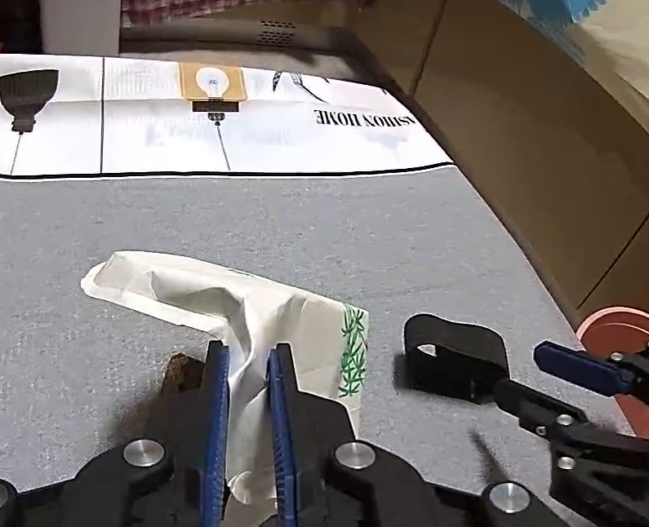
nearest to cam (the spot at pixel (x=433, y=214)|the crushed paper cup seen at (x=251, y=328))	The crushed paper cup seen at (x=251, y=328)
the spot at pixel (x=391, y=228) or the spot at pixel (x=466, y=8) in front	The spot at pixel (x=391, y=228)
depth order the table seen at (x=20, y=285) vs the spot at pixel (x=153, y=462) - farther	The table seen at (x=20, y=285)
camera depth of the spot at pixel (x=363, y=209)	14.8 inches
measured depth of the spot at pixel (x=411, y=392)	10.9 inches
